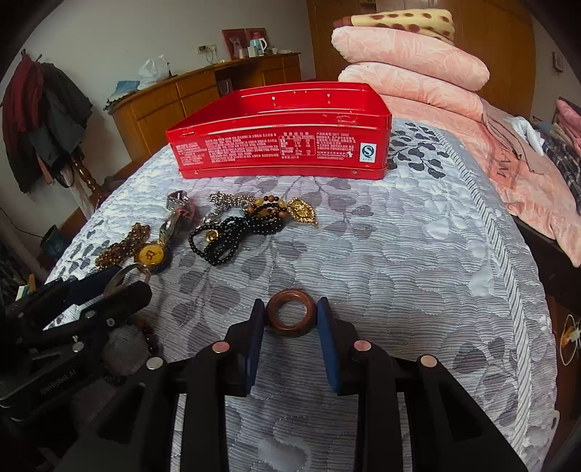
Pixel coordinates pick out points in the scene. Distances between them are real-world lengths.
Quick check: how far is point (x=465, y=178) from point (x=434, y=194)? 75 millimetres
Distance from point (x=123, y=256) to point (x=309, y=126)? 209 millimetres
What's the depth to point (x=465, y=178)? 196 millimetres
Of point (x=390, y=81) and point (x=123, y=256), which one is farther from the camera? point (x=390, y=81)
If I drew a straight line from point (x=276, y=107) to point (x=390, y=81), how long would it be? 618 millimetres
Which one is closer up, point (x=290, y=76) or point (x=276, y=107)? point (x=276, y=107)
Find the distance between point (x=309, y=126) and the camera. 176 millimetres
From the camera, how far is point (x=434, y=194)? 183 millimetres
